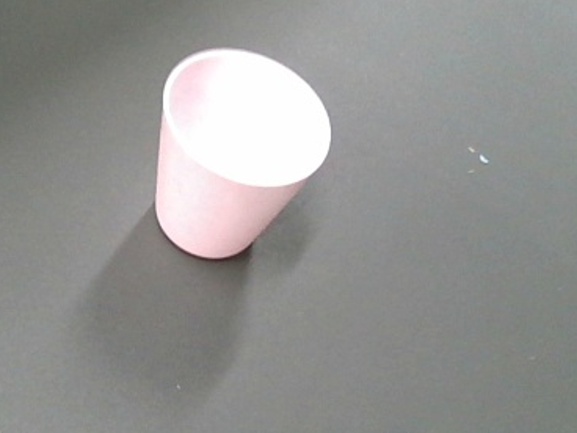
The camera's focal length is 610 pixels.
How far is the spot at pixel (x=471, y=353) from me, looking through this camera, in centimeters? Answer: 33.7 centimeters
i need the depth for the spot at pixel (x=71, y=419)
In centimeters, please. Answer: 24.6 centimeters
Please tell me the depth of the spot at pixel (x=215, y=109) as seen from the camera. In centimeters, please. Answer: 29.1 centimeters
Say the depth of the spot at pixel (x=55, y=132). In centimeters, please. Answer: 32.6 centimeters
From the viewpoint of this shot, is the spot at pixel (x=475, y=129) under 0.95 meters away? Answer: Yes
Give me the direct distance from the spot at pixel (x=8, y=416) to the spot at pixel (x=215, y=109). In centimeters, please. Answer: 16.4 centimeters
